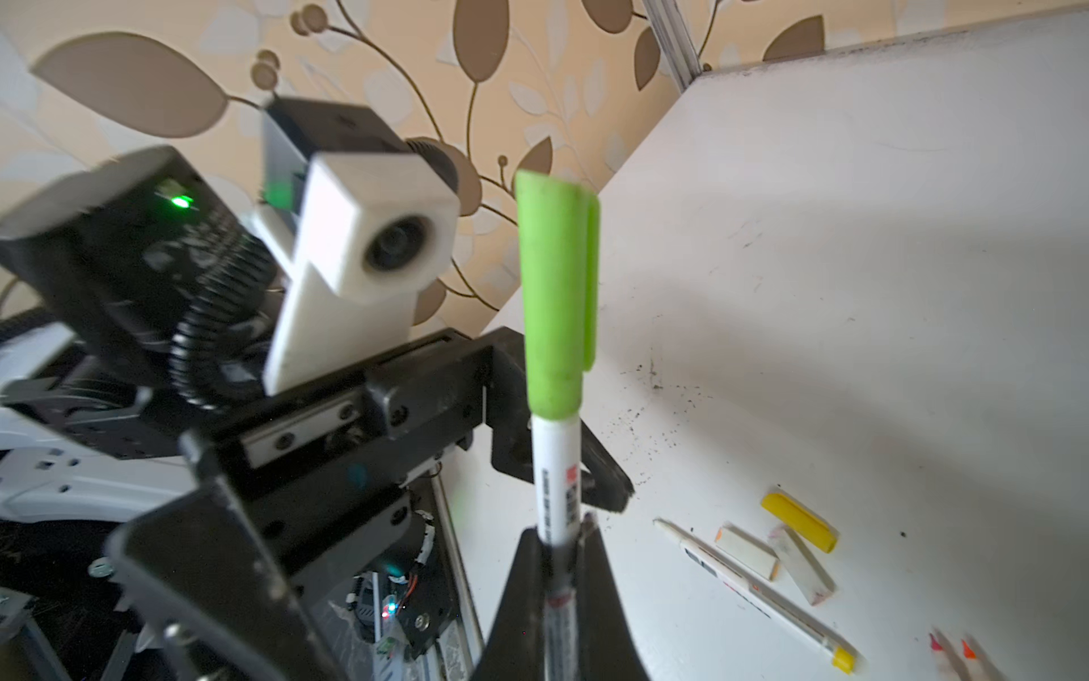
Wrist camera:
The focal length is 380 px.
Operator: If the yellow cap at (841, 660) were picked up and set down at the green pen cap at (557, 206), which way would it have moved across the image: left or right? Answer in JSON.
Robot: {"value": "left"}
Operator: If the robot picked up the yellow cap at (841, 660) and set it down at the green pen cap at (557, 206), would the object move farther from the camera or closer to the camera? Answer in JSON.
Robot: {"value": "closer"}
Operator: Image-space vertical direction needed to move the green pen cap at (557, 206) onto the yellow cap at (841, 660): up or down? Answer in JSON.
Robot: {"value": "down"}
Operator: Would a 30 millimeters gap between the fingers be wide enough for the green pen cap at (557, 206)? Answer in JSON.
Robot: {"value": true}
